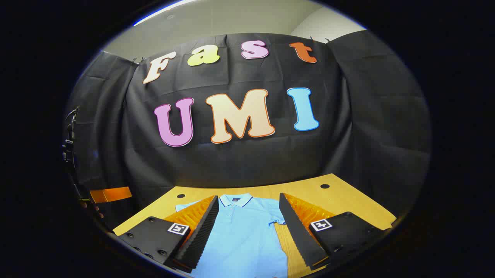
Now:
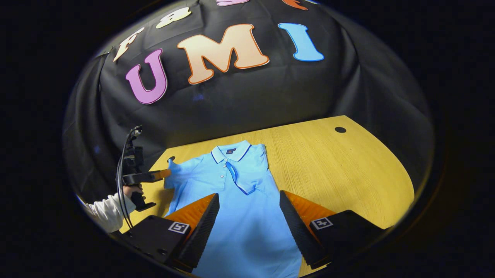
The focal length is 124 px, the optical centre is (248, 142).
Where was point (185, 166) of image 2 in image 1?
hidden
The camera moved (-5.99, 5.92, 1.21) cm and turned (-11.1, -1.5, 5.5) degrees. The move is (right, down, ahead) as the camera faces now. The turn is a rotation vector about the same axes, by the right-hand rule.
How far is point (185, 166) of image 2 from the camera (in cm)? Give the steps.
Match in image 1: hidden, so can't triangulate
Estimated depth ≈ 44.9 cm
